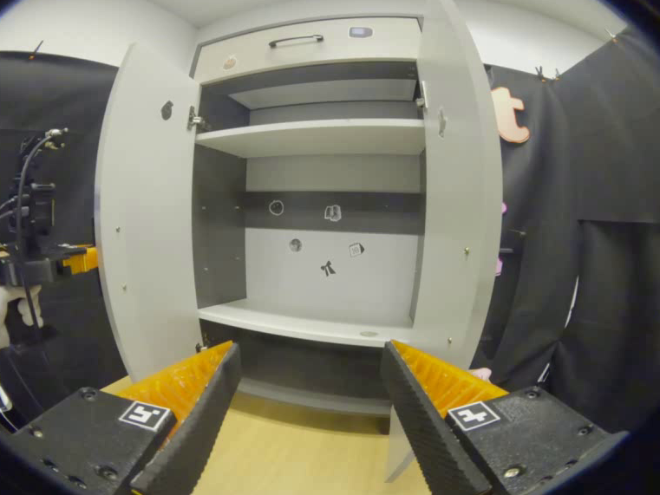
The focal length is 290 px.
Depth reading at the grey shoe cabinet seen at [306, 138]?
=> It's 51.8 cm away.
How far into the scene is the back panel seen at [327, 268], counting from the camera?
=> I'd say 80.2 cm.
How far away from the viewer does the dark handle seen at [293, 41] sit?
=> Maybe 41.6 cm.
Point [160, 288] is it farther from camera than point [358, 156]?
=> No
